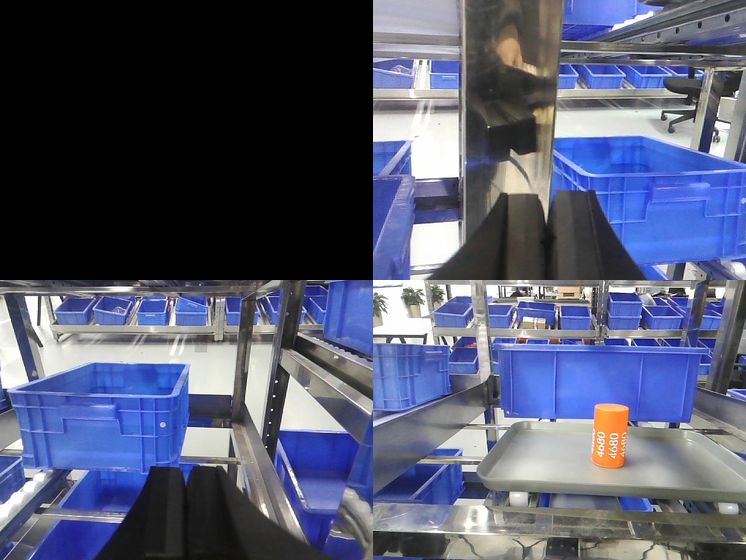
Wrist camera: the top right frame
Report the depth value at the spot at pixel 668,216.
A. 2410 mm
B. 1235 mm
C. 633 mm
C

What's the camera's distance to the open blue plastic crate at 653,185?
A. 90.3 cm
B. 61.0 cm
B

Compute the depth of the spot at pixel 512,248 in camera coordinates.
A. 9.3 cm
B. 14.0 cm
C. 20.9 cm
A

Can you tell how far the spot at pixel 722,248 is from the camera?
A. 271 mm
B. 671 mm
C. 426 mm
B

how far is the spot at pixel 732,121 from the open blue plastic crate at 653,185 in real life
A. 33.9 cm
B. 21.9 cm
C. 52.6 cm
C

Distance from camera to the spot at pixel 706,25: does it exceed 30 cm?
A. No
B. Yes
B

